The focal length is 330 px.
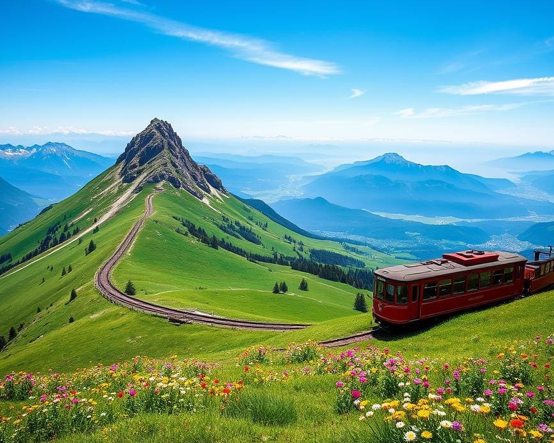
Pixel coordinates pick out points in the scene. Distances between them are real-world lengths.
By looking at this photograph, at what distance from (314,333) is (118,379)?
22.7 m

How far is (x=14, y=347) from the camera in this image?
7174 cm

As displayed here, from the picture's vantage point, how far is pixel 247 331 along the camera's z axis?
42.0m

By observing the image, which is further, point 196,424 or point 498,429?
point 196,424

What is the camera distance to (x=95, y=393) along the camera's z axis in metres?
12.8

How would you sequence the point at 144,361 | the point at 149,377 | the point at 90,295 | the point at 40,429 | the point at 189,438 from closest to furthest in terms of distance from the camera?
the point at 189,438, the point at 40,429, the point at 149,377, the point at 144,361, the point at 90,295

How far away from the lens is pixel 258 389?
1135 cm

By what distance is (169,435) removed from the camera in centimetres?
774

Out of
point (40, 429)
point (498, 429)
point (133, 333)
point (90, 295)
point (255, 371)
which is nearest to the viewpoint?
point (498, 429)

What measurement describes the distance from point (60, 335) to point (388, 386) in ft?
209

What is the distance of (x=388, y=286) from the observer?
83.2ft

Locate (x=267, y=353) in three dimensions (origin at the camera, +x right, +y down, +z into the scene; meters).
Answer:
(-0.57, 8.57, 21.49)

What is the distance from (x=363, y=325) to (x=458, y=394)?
21929 millimetres

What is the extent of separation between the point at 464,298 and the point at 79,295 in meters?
84.5

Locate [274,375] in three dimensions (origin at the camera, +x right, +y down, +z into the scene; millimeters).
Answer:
(-74, 6511, 13991)

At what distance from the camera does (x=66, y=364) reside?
43.9m

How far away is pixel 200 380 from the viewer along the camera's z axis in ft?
42.7

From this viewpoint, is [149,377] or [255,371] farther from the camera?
[255,371]

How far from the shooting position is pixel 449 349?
19746 mm

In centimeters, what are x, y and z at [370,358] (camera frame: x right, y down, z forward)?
(398, 579, 1391)

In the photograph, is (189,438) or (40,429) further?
(40,429)

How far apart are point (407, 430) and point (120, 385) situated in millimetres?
12064

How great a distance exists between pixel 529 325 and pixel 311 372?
16687 millimetres
